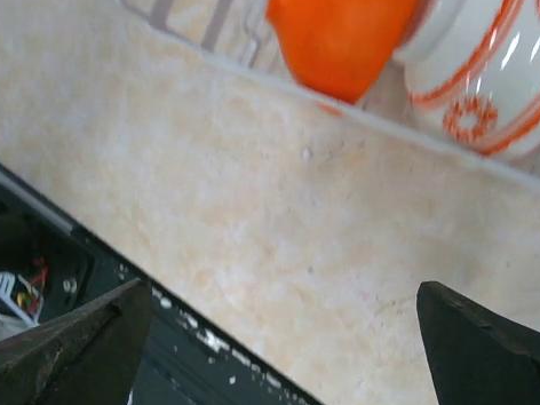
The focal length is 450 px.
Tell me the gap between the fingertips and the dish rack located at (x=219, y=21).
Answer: It measures 12.6 inches.
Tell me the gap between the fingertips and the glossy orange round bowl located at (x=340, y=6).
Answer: It measures 5.3 inches.
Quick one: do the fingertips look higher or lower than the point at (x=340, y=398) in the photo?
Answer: In the photo, the fingertips appear higher than the point at (x=340, y=398).
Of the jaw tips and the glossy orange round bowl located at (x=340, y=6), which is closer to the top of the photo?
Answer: The glossy orange round bowl located at (x=340, y=6) is nearer the top of the photo than the jaw tips.
